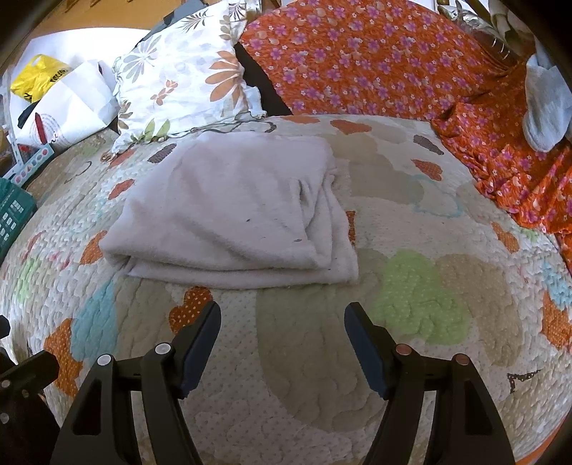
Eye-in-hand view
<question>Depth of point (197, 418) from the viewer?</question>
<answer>about 9.8cm</answer>
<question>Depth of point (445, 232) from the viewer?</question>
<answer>about 19.7cm</answer>
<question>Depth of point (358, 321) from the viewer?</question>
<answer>about 9.1cm</answer>
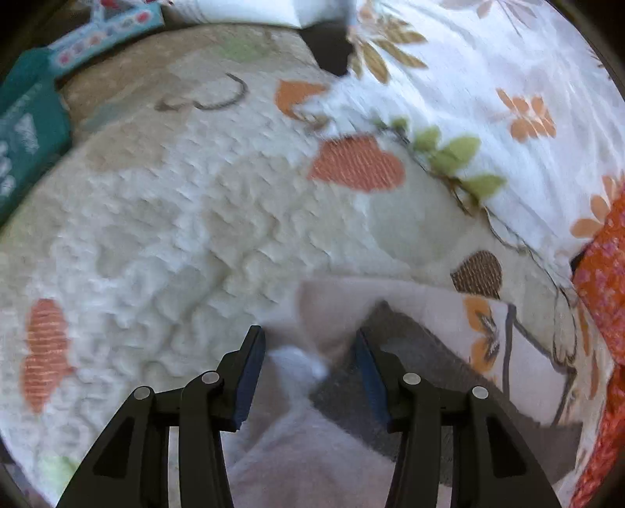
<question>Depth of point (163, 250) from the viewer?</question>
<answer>about 13.3cm</answer>
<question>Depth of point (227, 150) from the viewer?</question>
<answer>about 17.5cm</answer>
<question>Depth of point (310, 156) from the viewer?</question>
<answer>about 18.9cm</answer>
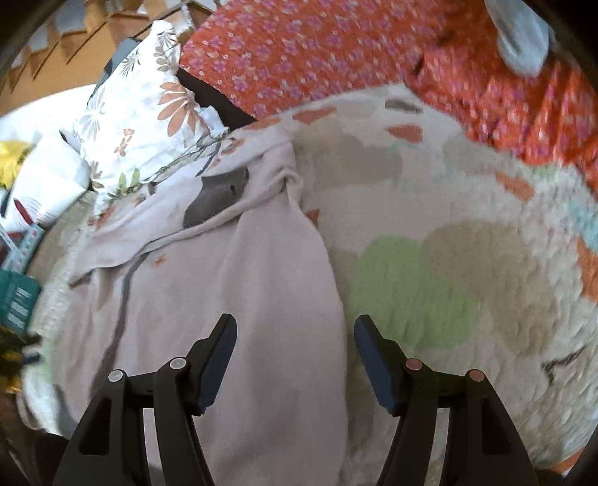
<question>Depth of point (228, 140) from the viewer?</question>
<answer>about 40.8cm</answer>
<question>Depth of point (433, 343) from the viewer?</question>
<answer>about 11.0cm</answer>
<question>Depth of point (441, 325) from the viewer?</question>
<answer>about 11.4cm</answer>
